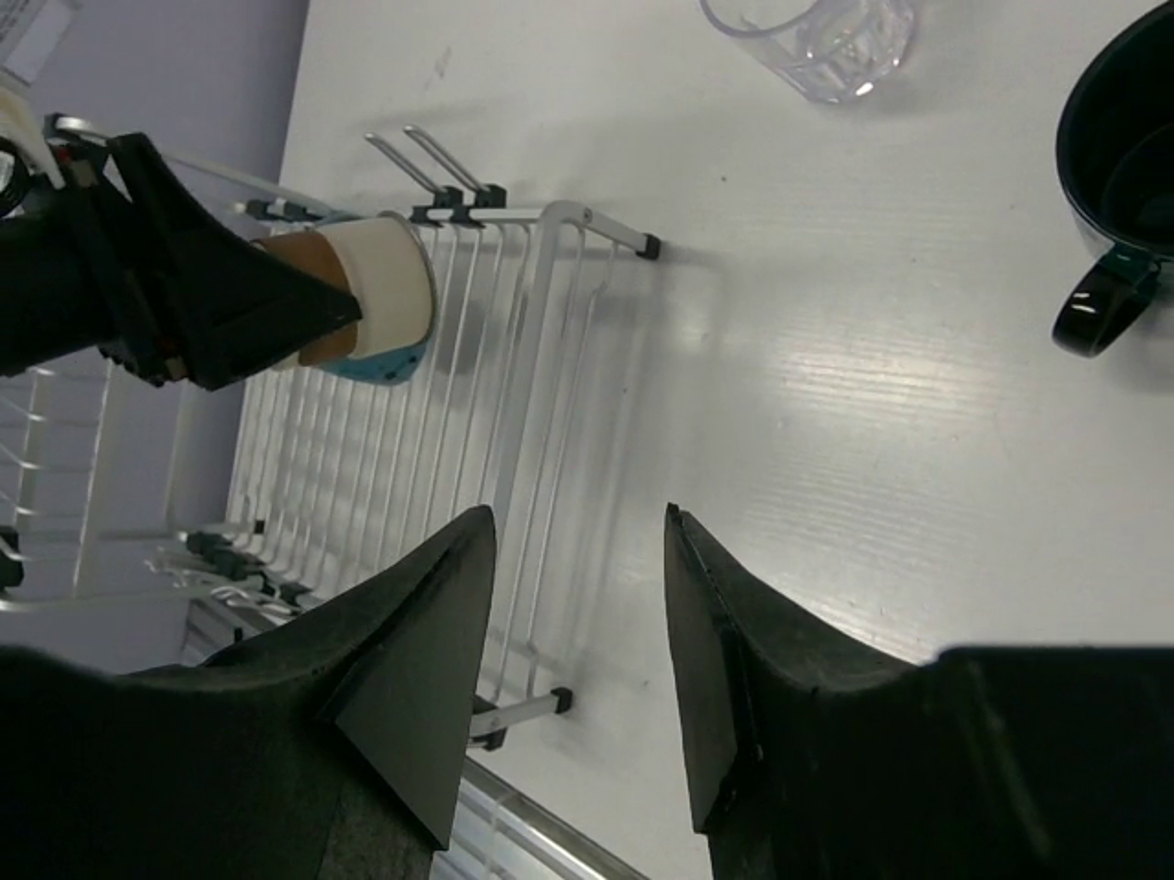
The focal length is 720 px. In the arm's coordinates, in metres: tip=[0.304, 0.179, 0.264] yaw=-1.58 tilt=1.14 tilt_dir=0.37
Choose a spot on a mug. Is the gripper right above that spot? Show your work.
Mug: at (1114, 142)
Spot straight below the gripper: (924, 526)
Error right in the picture ≈ 0.090 m
Error up in the picture ≈ 0.150 m
Picture right, in the arm's axes = (cos(yaw), sin(yaw)) = (cos(-1.58), sin(-1.58)) = (-0.009, -1.000)
Picture up, in the arm's axes = (-sin(yaw), cos(yaw)) = (1.000, -0.009)
Move = error right * picture right + error up * picture up = 0.090 * (-0.009, -1.000) + 0.150 * (1.000, -0.009) = (0.149, -0.091) m
Target = tip + move = (0.304, 0.179) + (0.149, -0.091) = (0.453, 0.088) m
Length of the move = sqrt(0.149^2 + (-0.091)^2) = 0.175 m
Lined up (within 0.02 m)? 0.175 >= 0.02, so no
